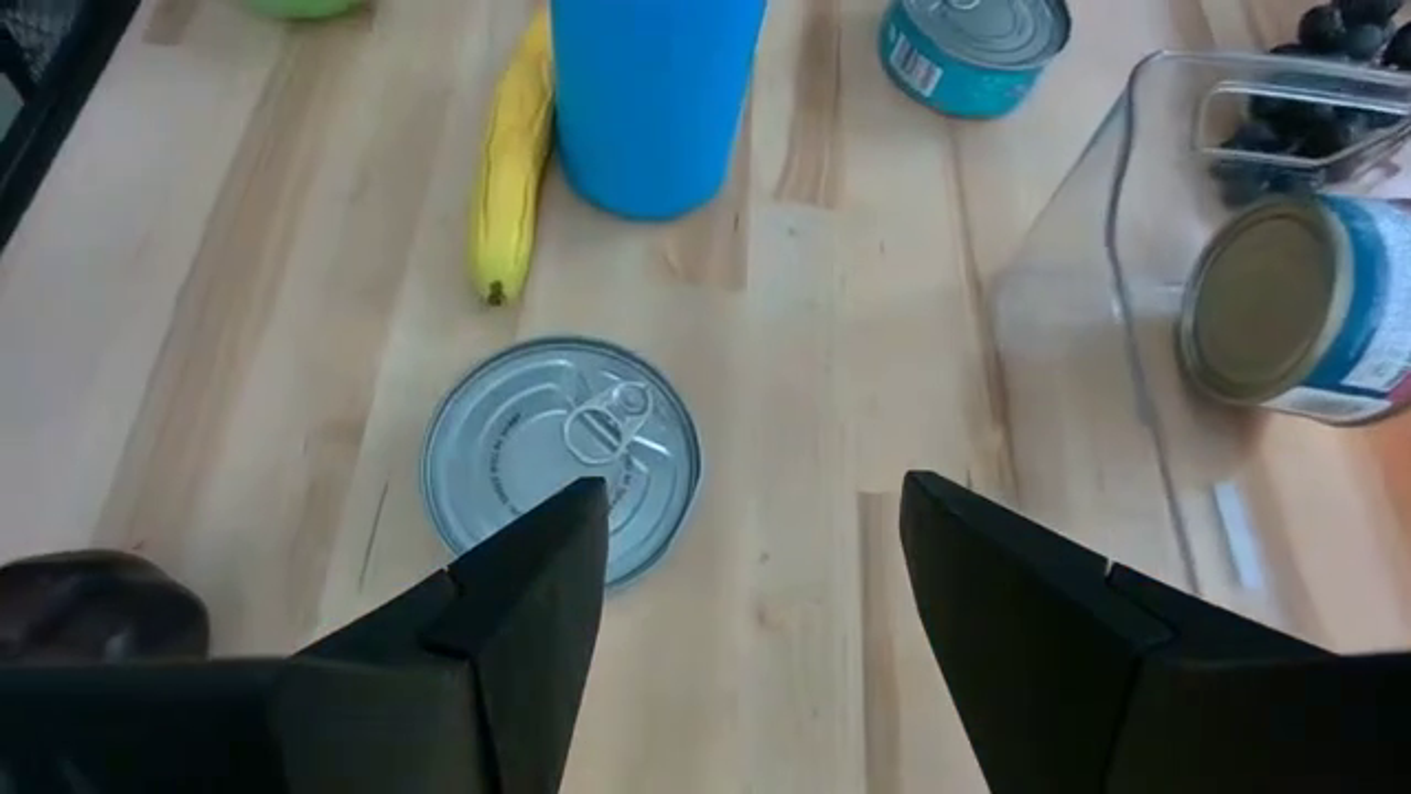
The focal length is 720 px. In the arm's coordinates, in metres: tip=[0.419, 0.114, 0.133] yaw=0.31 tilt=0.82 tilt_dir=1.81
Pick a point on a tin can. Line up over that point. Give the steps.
Tin can: pixel (1295, 312)
Spot straight below the gripper: (703, 635)
Error right in the picture ~ 0.204 m
Error up in the picture ~ 0.103 m
Picture right, in the arm's axes = (cos(yaw), sin(yaw)) = (cos(0.31), sin(0.31)) = (0.952, 0.305)
Picture up, in the arm's axes = (-sin(yaw), cos(yaw)) = (-0.305, 0.952)
Move = error right * picture right + error up * picture up = 0.204 * (0.952, 0.305) + 0.103 * (-0.305, 0.952) = (0.163, 0.160) m
Goal = tip + move = (0.419, 0.114) + (0.163, 0.160) = (0.582, 0.274) m
Distance to move = sqrt(0.163**2 + 0.160**2) = 0.228 m
Lined up already (within 0.02 m)? 0.228 >= 0.02, so no
